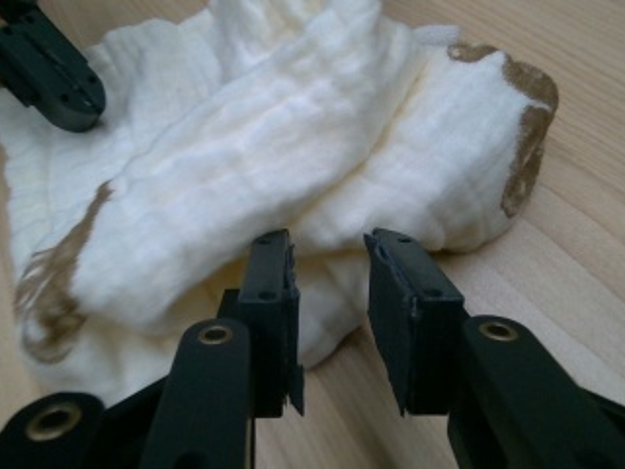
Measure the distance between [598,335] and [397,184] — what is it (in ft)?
0.22

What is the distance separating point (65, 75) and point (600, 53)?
0.20m

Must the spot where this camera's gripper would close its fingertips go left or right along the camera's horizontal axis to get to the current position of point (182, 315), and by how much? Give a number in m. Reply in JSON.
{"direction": "left", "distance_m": 0.034}

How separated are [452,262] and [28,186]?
0.16m

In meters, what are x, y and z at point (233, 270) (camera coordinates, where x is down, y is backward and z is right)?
(0.009, -0.101, -0.019)

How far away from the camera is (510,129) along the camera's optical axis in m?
0.10

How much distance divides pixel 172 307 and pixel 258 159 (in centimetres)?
3.9

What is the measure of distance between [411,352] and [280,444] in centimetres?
5.6

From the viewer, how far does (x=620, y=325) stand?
11.3 centimetres

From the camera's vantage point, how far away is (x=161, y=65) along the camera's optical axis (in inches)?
6.95

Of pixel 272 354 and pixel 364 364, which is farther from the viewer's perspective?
pixel 364 364

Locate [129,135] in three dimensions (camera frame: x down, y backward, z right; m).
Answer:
(-0.039, -0.163, -0.072)

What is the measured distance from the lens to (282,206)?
95 millimetres

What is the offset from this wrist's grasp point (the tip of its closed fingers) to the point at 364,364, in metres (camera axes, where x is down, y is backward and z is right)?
(0.028, -0.002, 0.010)

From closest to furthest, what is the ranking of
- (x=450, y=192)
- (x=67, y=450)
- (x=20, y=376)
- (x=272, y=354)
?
(x=67, y=450)
(x=272, y=354)
(x=450, y=192)
(x=20, y=376)

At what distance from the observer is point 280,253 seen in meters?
0.09

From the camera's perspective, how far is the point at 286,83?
0.11 m

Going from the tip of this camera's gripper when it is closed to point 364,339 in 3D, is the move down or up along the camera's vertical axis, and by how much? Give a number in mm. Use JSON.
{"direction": "down", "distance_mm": 20}

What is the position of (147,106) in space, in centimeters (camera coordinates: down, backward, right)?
(-5.2, -16.8, -6.7)

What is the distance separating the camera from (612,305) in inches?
4.54

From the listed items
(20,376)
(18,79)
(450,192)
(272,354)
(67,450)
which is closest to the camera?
(67,450)

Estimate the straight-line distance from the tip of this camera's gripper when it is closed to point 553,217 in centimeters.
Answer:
7.1

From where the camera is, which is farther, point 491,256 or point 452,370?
point 491,256

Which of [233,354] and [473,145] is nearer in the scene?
[233,354]

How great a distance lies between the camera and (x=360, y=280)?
10.2 cm

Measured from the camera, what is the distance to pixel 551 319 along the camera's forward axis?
0.12 metres

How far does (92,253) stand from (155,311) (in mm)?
20
